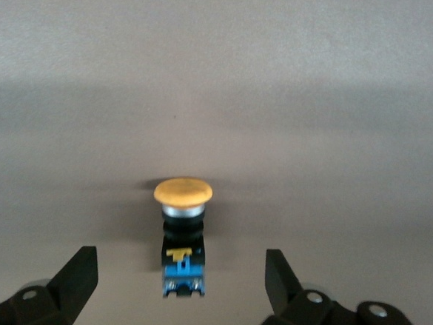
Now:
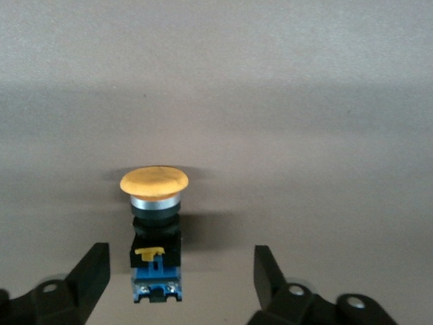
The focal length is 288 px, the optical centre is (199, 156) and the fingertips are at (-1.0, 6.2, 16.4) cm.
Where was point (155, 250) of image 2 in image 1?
[185, 250]
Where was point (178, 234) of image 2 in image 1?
[202, 238]
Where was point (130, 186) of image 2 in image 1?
[163, 197]
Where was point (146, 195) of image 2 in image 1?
[176, 204]
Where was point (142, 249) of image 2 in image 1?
[173, 249]
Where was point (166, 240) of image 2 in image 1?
[192, 243]
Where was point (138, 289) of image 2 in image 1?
[167, 285]
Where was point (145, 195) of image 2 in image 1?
[175, 205]
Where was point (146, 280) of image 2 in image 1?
[175, 277]
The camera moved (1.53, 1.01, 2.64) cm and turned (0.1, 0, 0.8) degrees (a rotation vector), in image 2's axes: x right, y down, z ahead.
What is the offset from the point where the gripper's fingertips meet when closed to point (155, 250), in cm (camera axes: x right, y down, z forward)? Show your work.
Match in image 1: (185, 250)
Lens distortion: small
Corrected for the turn = (185, 250) rotated by (-0.1, 0, -0.8) degrees = (186, 251)
Parallax in x = 186 - 155 = 31 px
Pixels from centre = 186 - 199 = -13 px
Depth = (focal length * move right - pixels from centre * move ahead) / parallax = (288 * 1.53 - (-13) * 2.64) / 31 = (440.64 - (-34.32)) / 31 = 474.96 / 31 = 15.3 cm
Right of the camera = (x - centre x) * depth / focal length = (155 - 199) * 15.3 / 288 = -2.3 cm
Down from the camera = (y - centre y) * depth / focal length = (250 - 156) * 15.3 / 288 = 5.0 cm
From the fingertips = (right, down, depth) - fingertips = (-2.3, 5.0, 15.3) - (-1.0, 6.2, 16.4) = (-1.3, -1.2, -1.1) cm
Is that point where the fingertips would close? maybe
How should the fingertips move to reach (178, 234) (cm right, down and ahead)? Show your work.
Match in image 1: (202, 238)
Lens distortion: small
Corrected for the turn = (202, 238) rotated by (-0.1, 0, -0.8) degrees = (203, 238)
Parallax in x = 203 - 178 = 25 px
Pixels from centre = 203 - 199 = 4 px
Depth = (focal length * move right - pixels from centre * move ahead) / parallax = (288 * 1.53 - 4 * 2.64) / 25 = (440.64 - 10.56) / 25 = 430.08 / 25 = 17.2 cm
Right of the camera = (x - centre x) * depth / focal length = (178 - 199) * 17.2 / 288 = -1.3 cm
Down from the camera = (y - centre y) * depth / focal length = (234 - 156) * 17.2 / 288 = 4.7 cm
From the fingertips = (right, down, depth) - fingertips = (-1.3, 4.7, 17.2) - (-1.0, 6.2, 16.4) = (-0.3, -1.5, 0.8) cm
Is that point where the fingertips would close? maybe
